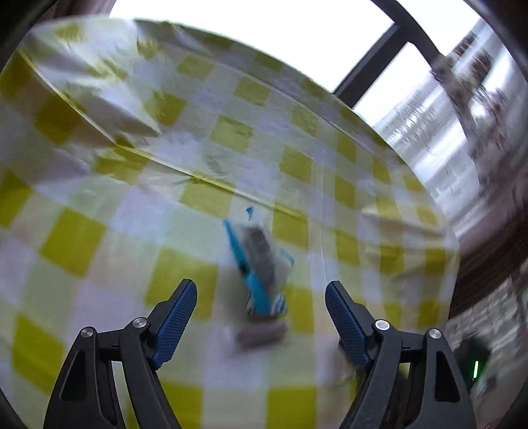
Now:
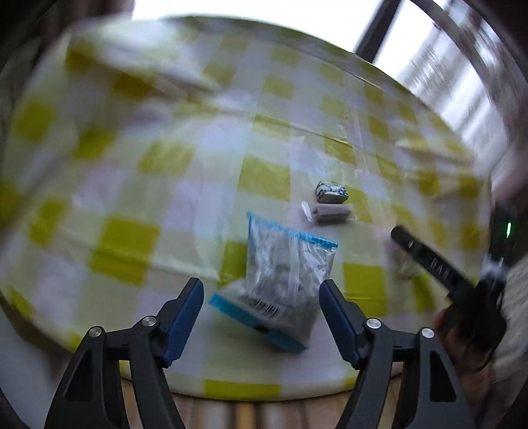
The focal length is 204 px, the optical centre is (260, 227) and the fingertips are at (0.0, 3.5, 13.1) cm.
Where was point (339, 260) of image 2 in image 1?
[264, 391]
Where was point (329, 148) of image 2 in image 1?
[277, 227]
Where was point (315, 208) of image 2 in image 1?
[243, 331]
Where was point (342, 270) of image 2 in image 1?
[266, 402]
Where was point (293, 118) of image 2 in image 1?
[241, 180]
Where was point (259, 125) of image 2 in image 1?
[193, 191]
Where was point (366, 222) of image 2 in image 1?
[306, 334]
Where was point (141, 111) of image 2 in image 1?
[60, 156]
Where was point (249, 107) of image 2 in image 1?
[188, 160]
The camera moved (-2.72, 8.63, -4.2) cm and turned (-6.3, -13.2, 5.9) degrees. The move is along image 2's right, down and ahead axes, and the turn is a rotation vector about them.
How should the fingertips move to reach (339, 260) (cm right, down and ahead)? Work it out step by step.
In image 1: (264, 391)
Lens distortion: too large to triangulate
Depth by eye ~ 18.5 cm
Right of the camera ~ 7.6 cm
Down from the camera ~ 3.1 cm
From the fingertips = (right, down, depth) - fingertips = (7.6, 3.1, 18.5) - (0.0, 3.5, 13.1) = (7.6, -0.4, 5.4) cm
Between the fingers? no
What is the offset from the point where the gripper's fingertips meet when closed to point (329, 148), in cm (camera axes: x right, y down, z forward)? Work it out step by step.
In image 1: (277, 227)
Lens distortion: too large to triangulate
Depth by eye ~ 27.8 cm
Right of the camera ~ 10.4 cm
Down from the camera ~ -11.9 cm
From the fingertips = (right, down, depth) - fingertips = (10.4, -11.9, 27.8) - (0.0, 3.5, 13.1) = (10.4, -15.4, 14.7) cm
Between the fingers? no
